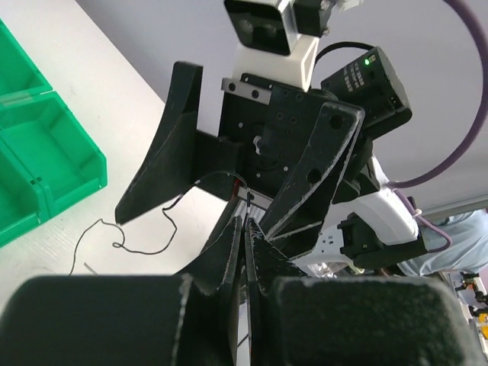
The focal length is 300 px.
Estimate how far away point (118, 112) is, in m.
0.684
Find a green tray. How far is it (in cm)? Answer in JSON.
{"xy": [41, 131], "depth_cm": 54.1}
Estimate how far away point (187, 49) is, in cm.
74.2
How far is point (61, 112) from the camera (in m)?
0.514
